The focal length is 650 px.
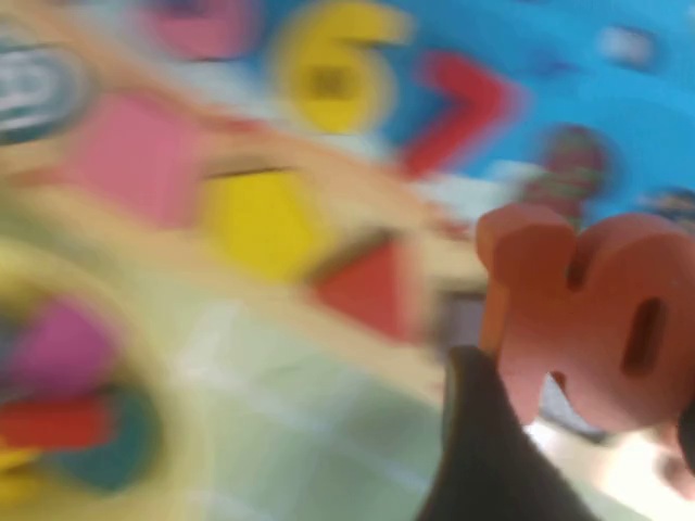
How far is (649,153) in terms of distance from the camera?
0.201 meters

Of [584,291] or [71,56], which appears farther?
[71,56]

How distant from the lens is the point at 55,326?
8.06 inches

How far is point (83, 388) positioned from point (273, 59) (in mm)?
117

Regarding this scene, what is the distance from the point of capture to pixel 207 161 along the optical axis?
0.655 feet

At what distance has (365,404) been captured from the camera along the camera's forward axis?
0.219 m

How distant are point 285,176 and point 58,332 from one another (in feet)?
0.281

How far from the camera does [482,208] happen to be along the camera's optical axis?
203 millimetres

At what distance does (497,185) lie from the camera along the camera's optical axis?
202 millimetres

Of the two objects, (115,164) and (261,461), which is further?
(261,461)

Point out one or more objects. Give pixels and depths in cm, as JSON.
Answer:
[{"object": "board", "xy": [521, 43], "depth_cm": 19.4}]

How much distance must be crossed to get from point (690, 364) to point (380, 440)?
0.126 meters

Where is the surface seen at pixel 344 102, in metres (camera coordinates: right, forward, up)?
(0.002, 0.195, 0.049)

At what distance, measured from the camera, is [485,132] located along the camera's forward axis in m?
0.197

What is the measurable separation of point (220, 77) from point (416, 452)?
13.7 cm

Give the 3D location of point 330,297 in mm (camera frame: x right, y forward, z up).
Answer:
(-2, 207, -10)

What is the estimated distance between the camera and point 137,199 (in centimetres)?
20.2

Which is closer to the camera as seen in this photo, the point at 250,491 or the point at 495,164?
the point at 495,164
